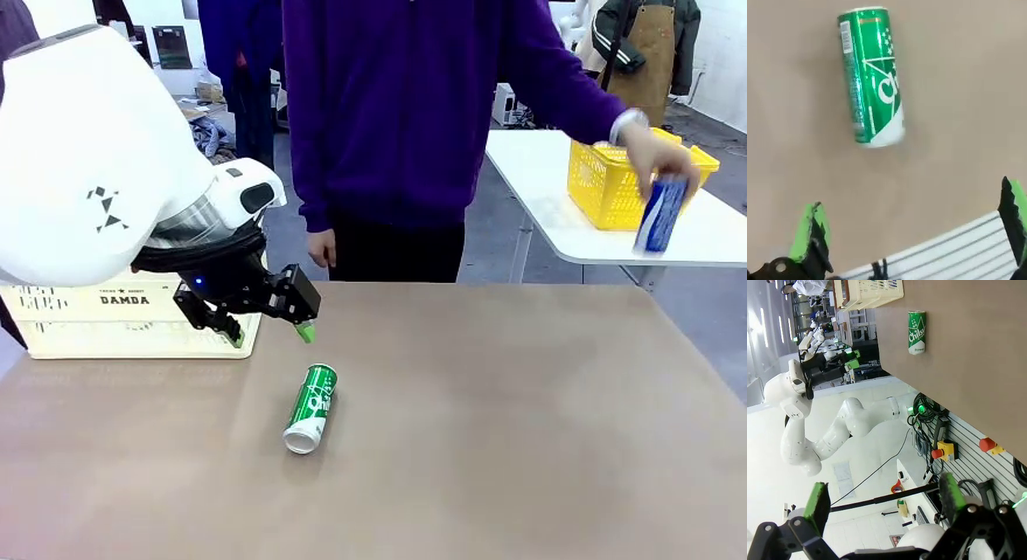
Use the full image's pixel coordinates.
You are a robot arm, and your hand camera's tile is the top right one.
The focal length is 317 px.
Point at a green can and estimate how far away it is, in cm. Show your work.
Location: (871, 75)
Edges: (862, 8), (882, 146)
Span in pixels = √((882 − 862)² + (146 − 8)²) = 139 px
Actual span ≈ 13.4 cm
Depth = focal length × actual span / span in pixels = 317 × 13.4 / 139 = 30.6 cm
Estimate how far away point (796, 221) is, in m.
0.337
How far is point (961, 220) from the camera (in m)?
0.388
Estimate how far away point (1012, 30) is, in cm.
38.2
